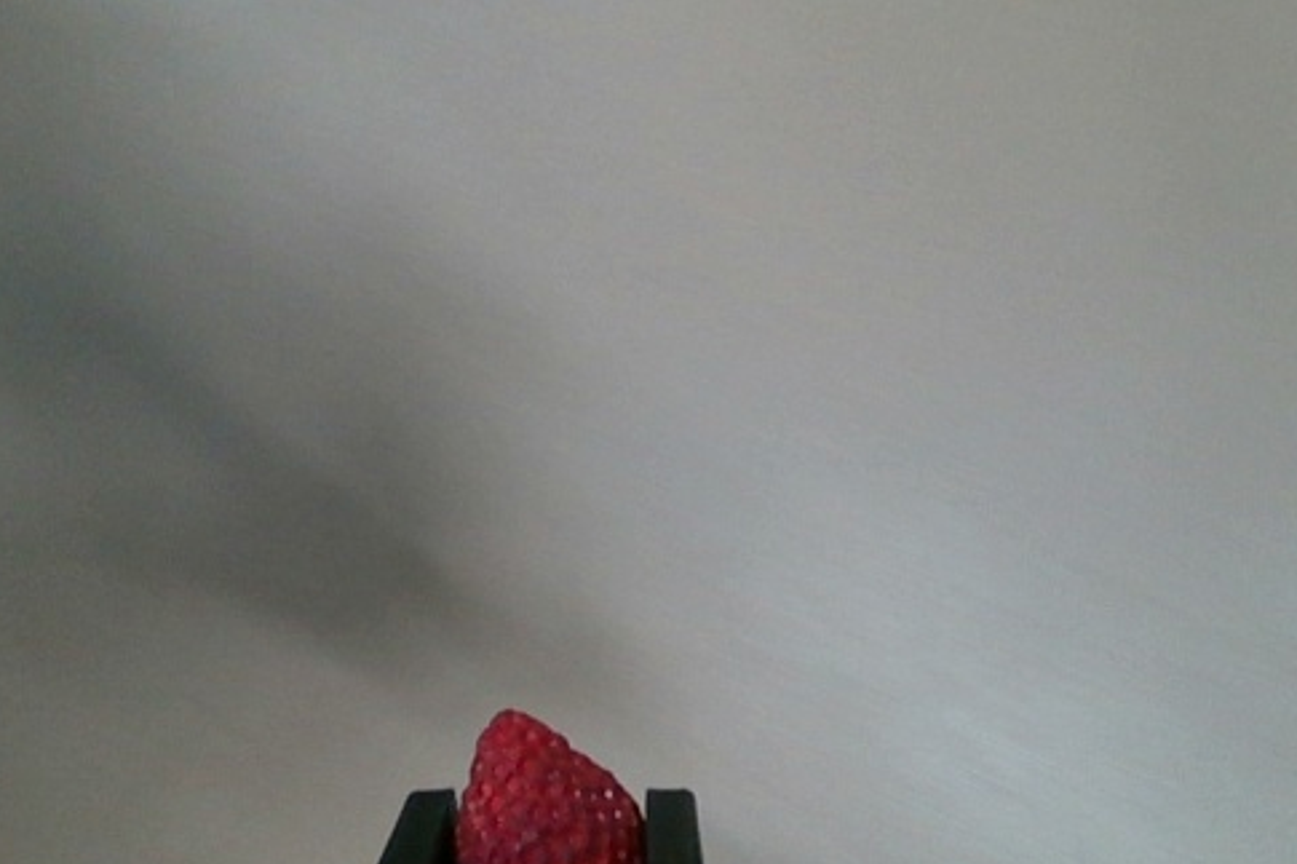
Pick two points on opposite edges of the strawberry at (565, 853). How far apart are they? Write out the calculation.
Real size: about 2.6 cm
Edge pixels: (455, 853), (645, 853)
Size in pixels = 645 - 455 = 190 px
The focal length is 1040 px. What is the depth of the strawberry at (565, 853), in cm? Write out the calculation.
Depth = focal length * real size / size in pixels = 1040 * 2.6 / 190 = 14.2 cm
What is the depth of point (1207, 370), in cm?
24.9
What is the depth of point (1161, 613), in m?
0.249
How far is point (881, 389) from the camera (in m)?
0.247
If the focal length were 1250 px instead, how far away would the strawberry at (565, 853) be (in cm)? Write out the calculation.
Depth = focal length * real size / size in pixels = 1250 * 2.6 / 190 = 17.1 cm
